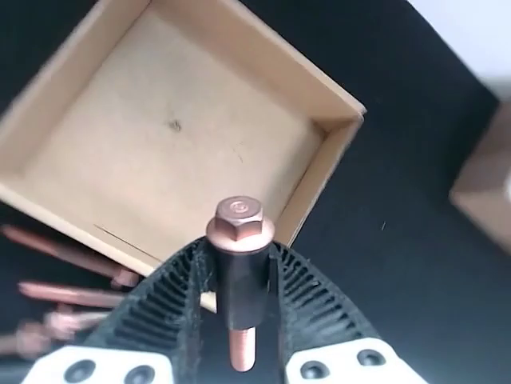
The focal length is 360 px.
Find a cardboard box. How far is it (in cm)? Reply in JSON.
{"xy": [160, 160], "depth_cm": 23.7}
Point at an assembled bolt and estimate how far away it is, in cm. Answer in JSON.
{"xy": [240, 223], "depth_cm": 11.7}
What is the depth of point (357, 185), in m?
0.29
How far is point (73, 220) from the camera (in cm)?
20.1
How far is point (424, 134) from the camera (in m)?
0.31
